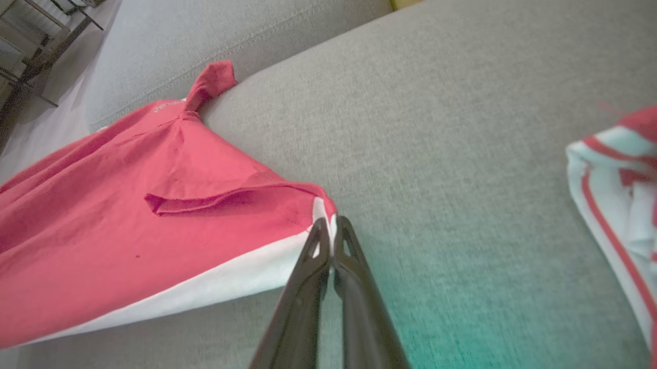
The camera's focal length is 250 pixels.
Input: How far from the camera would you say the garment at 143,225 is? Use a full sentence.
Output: Relative to the camera, the garment at 143,225 sits at a depth of 0.168m.
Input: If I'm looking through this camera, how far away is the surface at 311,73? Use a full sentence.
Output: The range from the camera to the surface at 311,73 is 0.202m.
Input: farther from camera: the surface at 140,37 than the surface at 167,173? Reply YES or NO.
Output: YES
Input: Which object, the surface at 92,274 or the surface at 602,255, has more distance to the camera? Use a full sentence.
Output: Of the surface at 92,274 and the surface at 602,255, the more remote from the camera is the surface at 92,274.
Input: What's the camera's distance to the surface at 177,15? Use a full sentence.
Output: The z-distance from the camera to the surface at 177,15 is 0.378m.
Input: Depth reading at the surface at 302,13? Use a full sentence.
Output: The range from the camera to the surface at 302,13 is 0.325m.
